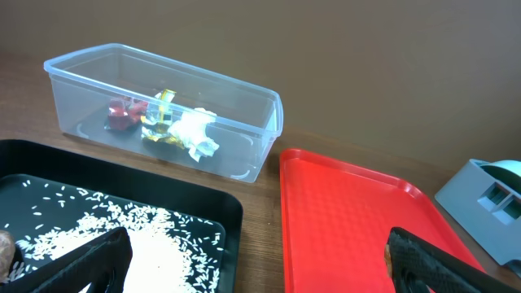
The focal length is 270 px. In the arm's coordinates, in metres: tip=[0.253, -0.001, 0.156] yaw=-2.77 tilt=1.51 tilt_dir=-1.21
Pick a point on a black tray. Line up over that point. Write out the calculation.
Black tray: pixel (31, 159)
Spot straight below the gripper: below the image
Error right in the image ≈ -0.219 m
Error up in the image ≈ 0.176 m
Image right, in the arm's axes = (cos(yaw), sin(yaw)) = (cos(-2.77), sin(-2.77)) = (-0.932, -0.363)
Image up, in the arm's axes = (-sin(yaw), cos(yaw)) = (0.363, -0.932)
Move = error right × image right + error up × image up = -0.219 × (-0.932, -0.363) + 0.176 × (0.363, -0.932) = (0.268, -0.085) m
Target = tip + move = (0.253, -0.001) + (0.268, -0.085) = (0.521, -0.086) m
Distance to move = √(0.268² + (-0.085)²) = 0.281 m
Already lined up (within 0.02 m)? 0.281 ≥ 0.02, so no
